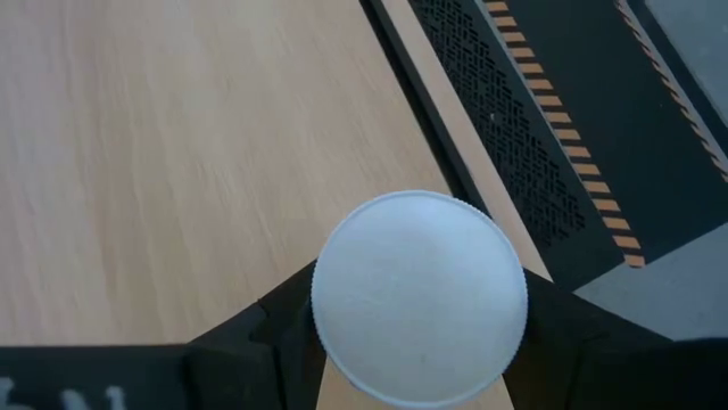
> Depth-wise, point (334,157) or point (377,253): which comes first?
point (377,253)
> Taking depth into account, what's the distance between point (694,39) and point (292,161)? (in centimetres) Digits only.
178.5
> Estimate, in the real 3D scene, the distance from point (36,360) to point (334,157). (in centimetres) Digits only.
12.7
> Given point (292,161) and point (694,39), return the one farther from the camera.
point (694,39)
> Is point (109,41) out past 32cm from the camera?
Nope
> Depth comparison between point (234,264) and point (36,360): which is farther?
point (234,264)
